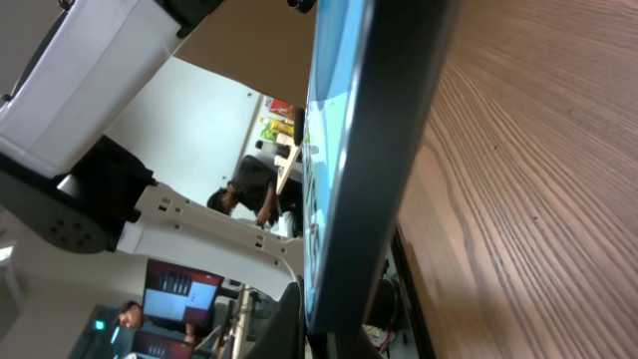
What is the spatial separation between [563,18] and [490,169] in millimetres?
172

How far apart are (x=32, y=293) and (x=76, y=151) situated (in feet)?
13.457

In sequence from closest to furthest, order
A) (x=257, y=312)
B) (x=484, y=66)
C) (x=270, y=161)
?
(x=484, y=66) < (x=257, y=312) < (x=270, y=161)

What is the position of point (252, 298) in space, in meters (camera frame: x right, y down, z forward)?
(-0.332, 0.630, 1.694)

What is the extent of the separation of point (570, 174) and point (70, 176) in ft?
1.437

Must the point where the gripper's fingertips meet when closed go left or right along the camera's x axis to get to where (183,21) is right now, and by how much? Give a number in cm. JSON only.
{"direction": "left", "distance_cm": 7.9}

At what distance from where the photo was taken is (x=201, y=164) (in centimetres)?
286.1

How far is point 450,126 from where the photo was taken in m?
0.473

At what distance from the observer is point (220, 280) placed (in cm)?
162.7

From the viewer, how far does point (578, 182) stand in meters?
0.275

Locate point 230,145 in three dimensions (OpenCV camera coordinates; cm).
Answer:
(-74.3, -29.2, 282.1)

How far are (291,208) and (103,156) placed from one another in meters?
2.436

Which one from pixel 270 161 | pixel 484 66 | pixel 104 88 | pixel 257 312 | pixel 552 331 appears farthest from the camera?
pixel 270 161

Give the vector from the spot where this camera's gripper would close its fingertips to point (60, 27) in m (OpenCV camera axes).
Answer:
(-0.157, -0.128, 0.102)

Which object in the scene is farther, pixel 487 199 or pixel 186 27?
pixel 487 199

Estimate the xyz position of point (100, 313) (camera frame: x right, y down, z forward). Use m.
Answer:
(-2.259, 1.413, 3.351)

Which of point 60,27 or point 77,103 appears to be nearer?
point 60,27

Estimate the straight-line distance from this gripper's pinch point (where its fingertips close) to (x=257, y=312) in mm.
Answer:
1687

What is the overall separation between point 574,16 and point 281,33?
0.529m

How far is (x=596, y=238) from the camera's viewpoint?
0.818 ft

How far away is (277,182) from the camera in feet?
8.737

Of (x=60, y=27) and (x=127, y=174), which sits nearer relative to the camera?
(x=60, y=27)

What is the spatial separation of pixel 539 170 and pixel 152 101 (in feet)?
9.357

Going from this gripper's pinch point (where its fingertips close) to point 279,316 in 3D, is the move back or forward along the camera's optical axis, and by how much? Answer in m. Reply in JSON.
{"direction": "back", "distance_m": 0.025}

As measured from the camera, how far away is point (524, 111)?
35.0cm

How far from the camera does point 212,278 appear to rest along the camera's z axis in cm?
161.1

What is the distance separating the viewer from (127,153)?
325 millimetres
